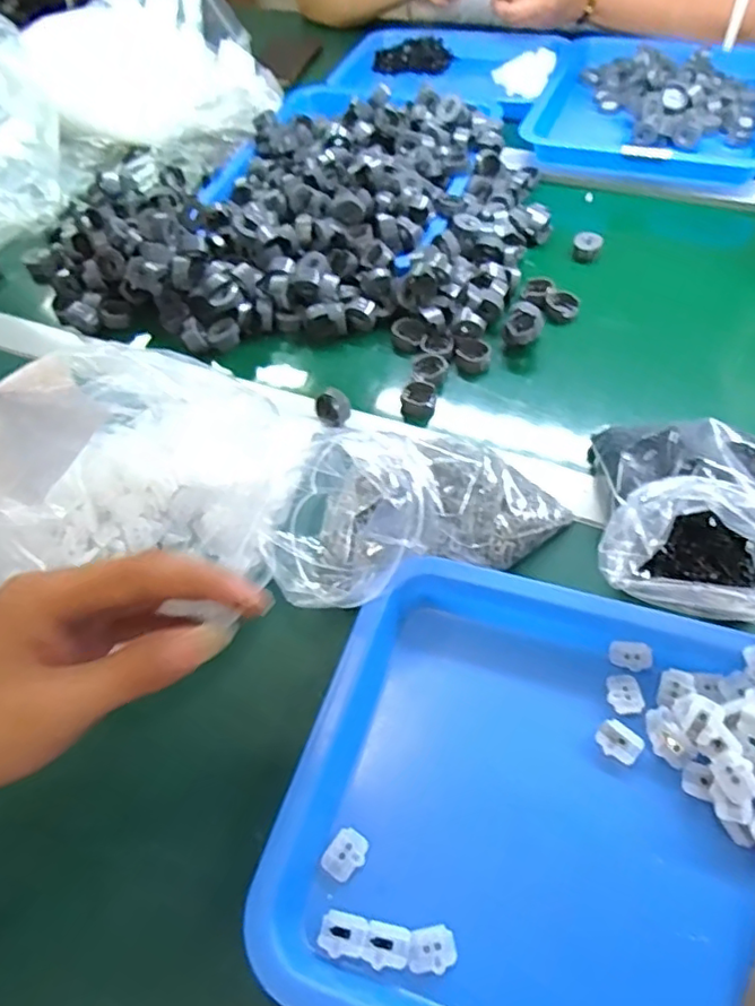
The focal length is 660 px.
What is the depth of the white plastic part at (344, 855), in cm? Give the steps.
Edges: (361, 834), (330, 876)
Physical span ≈ 2.6 cm
Span in the image = √((361 − 330)² + (876 − 834)²) = 52 px
Depth = focal length × physical span / span in the image = 660 × 2.6 / 52 = 33.0 cm
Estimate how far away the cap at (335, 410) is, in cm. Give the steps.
Edges: (332, 388), (332, 427)
Physical span ≈ 2.9 cm
Span in the image = 427 − 388 = 39 px
Depth = focal length × physical span / span in the image = 660 × 2.9 / 39 = 49.1 cm
